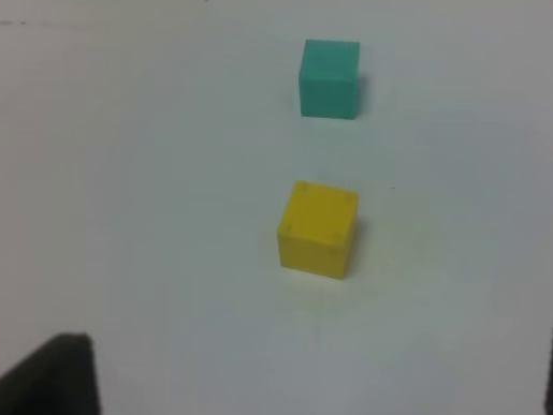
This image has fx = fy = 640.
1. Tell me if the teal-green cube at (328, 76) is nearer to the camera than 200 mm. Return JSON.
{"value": false}
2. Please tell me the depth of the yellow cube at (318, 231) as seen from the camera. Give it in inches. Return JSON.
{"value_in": 15.0}
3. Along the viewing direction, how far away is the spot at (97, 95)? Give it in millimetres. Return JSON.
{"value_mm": 522}
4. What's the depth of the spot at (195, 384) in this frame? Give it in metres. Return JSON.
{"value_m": 0.369}
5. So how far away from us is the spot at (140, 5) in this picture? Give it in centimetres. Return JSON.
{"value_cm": 59.2}
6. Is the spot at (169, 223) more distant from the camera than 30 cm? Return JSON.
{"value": true}
